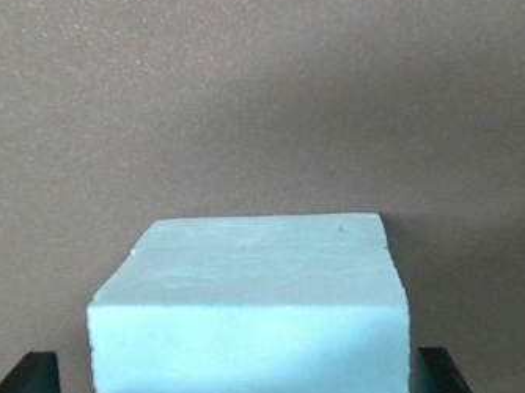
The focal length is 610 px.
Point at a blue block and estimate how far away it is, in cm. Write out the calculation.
Pixel: (250, 337)
Edge pixels: (94, 378), (407, 370)
Size in pixels = √((407 − 94)² + (378 − 370)²) = 313 px
Actual size ≈ 5.8 cm
Depth = focal length × actual size ÷ size in pixels = 610 × 5.8 ÷ 313 = 11.3 cm
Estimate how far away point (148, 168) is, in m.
0.16
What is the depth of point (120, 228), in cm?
16.7
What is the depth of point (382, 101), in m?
0.16
